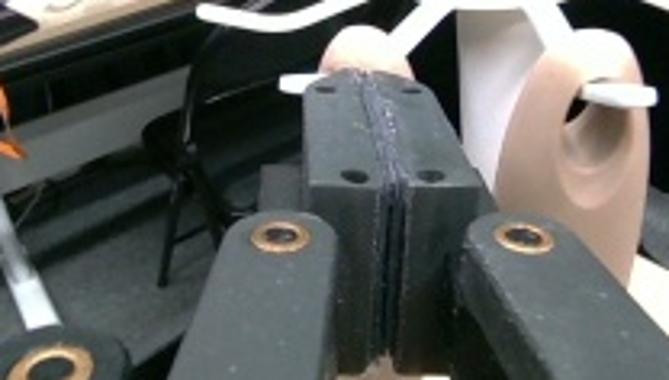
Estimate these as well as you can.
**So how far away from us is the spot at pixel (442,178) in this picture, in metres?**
I'd estimate 0.089 m.

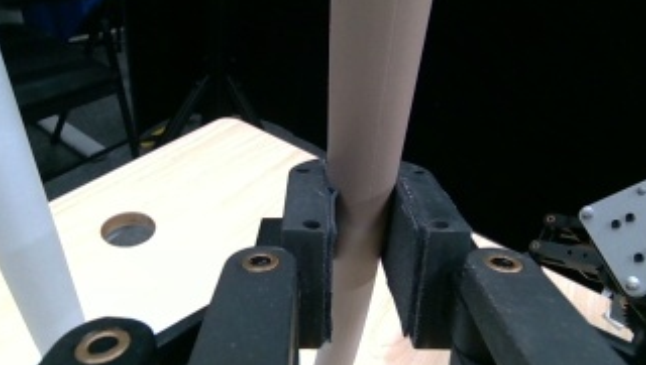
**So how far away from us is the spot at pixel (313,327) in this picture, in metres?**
I'd estimate 0.085 m.

